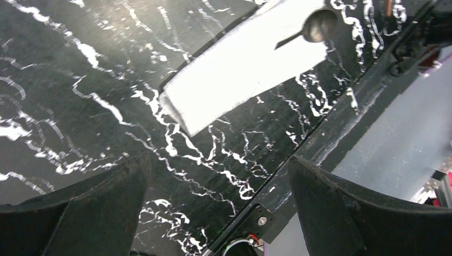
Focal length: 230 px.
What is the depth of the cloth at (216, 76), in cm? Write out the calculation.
Real size ≈ 23.6 cm
Opposite edges: (163, 107), (302, 27)
Apparent size = sqrt((302 - 163)^2 + (107 - 27)^2) = 160 px
Distance = focal length * real size / apparent size = 230 * 23.6 / 160 = 33.9 cm
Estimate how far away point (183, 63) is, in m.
0.310
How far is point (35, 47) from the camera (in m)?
0.245
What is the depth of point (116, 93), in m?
0.289
